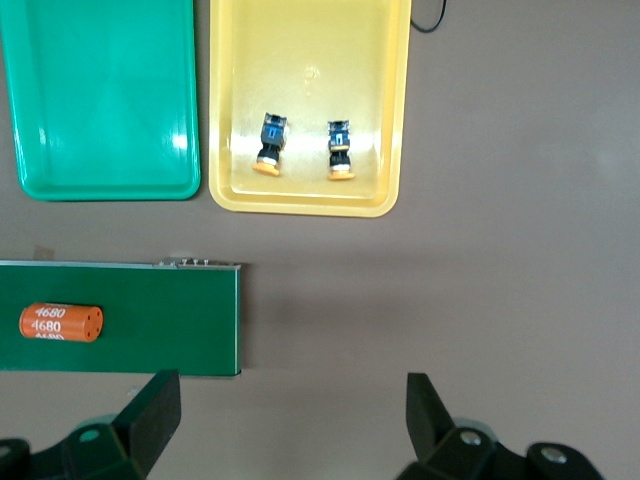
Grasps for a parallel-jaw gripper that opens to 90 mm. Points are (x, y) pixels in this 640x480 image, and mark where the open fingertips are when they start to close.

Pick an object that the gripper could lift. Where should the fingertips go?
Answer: [[56, 288], [62, 346]]

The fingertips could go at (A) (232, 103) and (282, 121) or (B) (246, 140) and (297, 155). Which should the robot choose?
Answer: B

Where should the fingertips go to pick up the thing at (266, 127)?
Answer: [[256, 141], [289, 149]]

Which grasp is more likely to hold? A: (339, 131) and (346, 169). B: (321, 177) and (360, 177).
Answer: B

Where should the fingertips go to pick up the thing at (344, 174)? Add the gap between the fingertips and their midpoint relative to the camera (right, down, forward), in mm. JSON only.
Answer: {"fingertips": [[322, 152], [355, 150]], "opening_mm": 48, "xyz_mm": [23, -128, 551]}

